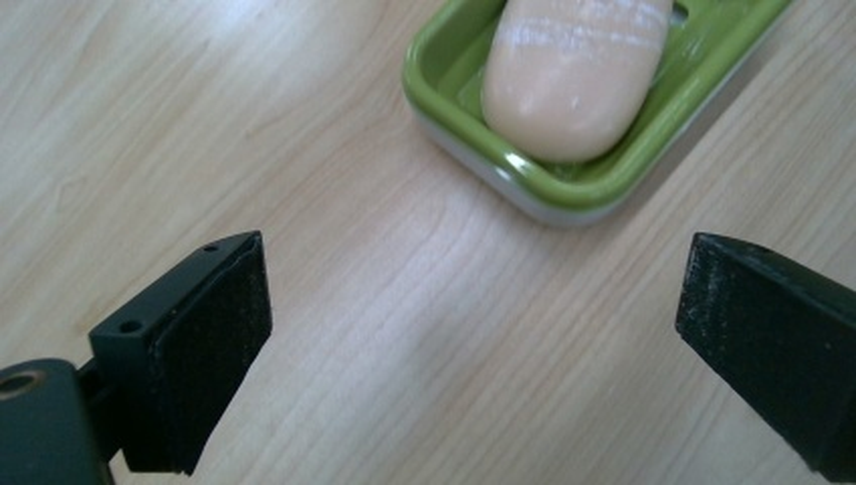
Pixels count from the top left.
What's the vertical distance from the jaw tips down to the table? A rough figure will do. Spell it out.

Fifty-nine millimetres

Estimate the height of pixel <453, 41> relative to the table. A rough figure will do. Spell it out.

Twenty-five millimetres

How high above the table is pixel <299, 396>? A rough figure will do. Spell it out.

Zero millimetres

